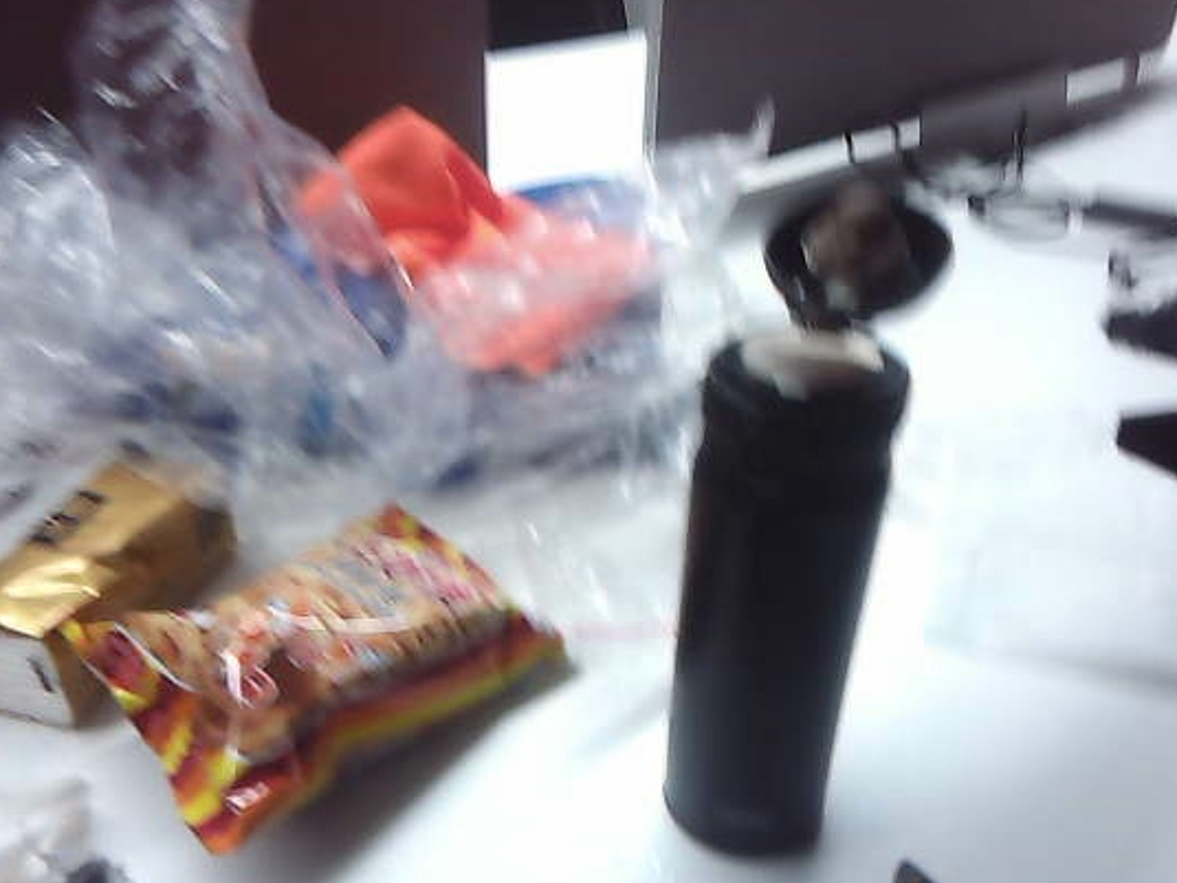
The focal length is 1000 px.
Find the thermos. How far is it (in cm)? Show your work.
Pixel: (782, 589)
Opposite edges: (685, 558), (862, 594)
Size in pixels = √((862 - 685)² + (594 - 558)²) = 181 px
True size ≈ 5.7 cm
Distance = focal length × true size / size in pixels = 1000 × 5.7 / 181 = 31.5 cm
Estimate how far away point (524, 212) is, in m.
0.64
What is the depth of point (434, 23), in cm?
75.4
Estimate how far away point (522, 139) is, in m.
1.21
